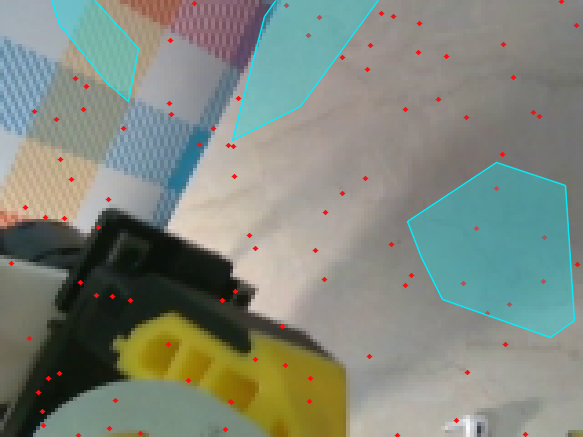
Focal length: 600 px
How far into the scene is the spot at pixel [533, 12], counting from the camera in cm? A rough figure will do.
43cm
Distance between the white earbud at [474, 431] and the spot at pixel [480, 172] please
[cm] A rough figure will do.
18cm
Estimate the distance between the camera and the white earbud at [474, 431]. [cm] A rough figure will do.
36cm
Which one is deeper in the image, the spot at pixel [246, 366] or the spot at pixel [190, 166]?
The spot at pixel [190, 166]
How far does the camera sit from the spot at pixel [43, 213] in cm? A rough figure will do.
71cm
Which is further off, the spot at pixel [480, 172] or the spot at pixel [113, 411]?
The spot at pixel [480, 172]
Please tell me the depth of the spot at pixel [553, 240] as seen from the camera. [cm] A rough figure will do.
37cm
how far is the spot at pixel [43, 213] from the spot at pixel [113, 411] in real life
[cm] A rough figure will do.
65cm
